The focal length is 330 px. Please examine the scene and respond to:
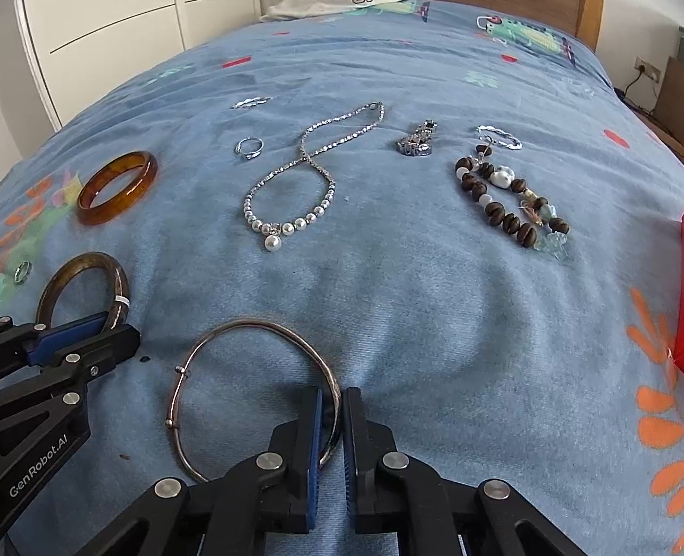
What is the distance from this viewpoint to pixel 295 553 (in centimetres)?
7.3

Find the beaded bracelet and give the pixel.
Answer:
(510, 201)

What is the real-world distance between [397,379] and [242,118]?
241 millimetres

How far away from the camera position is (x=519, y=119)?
10.19 inches

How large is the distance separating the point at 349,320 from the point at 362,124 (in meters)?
0.17

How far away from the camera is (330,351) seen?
0.12 meters

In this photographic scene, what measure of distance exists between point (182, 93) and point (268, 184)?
27.3cm

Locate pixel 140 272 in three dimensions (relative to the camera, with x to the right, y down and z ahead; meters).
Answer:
(-0.106, -0.005, 0.150)

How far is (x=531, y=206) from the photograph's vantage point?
0.536 feet

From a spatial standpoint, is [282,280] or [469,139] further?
[469,139]

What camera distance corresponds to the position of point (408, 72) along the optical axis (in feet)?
1.08

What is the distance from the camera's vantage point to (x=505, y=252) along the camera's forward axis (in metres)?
0.14

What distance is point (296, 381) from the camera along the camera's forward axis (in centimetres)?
11.0

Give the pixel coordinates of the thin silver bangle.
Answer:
(229, 355)

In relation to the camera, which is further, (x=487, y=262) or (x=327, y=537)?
(x=487, y=262)

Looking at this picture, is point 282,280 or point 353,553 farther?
point 282,280

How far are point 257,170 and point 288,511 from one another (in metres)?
0.18

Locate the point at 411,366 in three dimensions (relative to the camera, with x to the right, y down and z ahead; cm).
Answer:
(2.4, 3.0, 10.9)

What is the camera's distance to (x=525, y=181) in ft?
0.56
